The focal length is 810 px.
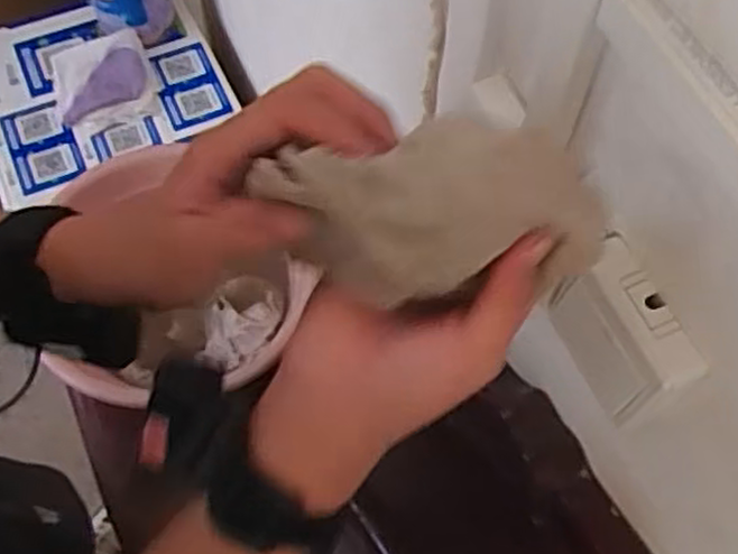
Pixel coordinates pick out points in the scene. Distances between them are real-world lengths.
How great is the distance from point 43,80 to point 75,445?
0.642m

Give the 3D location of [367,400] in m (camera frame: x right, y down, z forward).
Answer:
(-0.001, 0.052, 0.338)

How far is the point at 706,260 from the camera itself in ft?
1.185

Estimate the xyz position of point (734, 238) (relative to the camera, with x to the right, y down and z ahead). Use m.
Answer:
(0.153, -0.016, 0.335)

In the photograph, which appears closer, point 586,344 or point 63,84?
point 586,344

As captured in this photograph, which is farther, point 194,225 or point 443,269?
point 194,225

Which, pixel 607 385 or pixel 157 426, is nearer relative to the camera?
pixel 157 426

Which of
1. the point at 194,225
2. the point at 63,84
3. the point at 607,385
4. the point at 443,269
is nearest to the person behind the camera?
the point at 443,269

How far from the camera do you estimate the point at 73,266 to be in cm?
38.4

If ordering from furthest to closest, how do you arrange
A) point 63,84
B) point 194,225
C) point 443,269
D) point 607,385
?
point 63,84
point 607,385
point 194,225
point 443,269

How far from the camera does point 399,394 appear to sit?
1.099ft

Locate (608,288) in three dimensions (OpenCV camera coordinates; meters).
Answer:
(0.122, 0.006, 0.407)

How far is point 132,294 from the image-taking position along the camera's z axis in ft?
1.229

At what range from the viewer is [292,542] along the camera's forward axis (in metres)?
0.354

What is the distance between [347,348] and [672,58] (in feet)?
0.574

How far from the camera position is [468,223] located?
12.10 inches

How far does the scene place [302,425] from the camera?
0.343 meters

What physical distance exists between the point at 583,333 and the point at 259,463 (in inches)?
7.72

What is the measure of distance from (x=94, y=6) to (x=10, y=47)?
15.7 centimetres

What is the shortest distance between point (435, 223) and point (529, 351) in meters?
0.317

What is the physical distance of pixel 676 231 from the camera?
1.221ft

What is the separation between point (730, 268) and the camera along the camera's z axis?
1.142ft

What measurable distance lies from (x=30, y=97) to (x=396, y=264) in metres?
1.118
